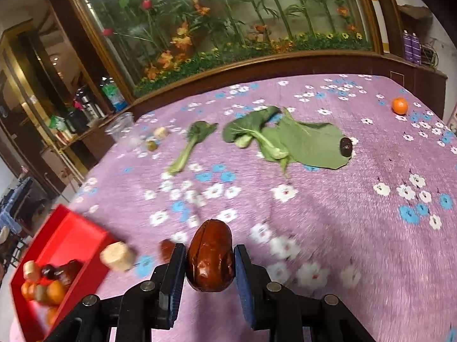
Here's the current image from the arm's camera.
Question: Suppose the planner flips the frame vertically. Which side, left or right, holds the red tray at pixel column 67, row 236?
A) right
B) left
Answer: B

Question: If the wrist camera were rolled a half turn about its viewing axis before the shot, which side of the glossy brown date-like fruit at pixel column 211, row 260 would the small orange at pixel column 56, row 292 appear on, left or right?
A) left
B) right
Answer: B

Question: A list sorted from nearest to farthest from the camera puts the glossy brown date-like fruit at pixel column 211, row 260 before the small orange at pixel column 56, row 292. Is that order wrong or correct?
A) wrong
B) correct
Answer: B

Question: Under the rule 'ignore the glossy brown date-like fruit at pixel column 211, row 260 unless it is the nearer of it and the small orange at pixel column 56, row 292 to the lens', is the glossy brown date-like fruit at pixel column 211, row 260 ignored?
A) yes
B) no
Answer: B

